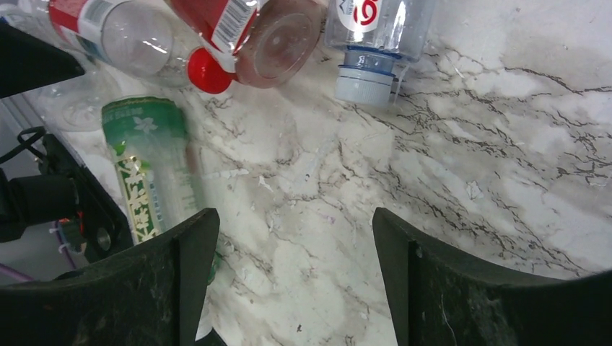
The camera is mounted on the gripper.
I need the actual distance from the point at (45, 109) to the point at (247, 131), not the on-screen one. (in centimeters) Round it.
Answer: Roughly 23 cm.
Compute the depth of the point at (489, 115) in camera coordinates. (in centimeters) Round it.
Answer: 18 cm from the camera.
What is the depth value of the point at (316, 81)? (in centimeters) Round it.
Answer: Around 23 cm.
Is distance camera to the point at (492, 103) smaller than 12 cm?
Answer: no
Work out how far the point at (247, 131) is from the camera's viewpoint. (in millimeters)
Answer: The camera is 267 mm from the point at (247, 131).
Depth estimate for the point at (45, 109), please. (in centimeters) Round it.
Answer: I'd say 32 cm.
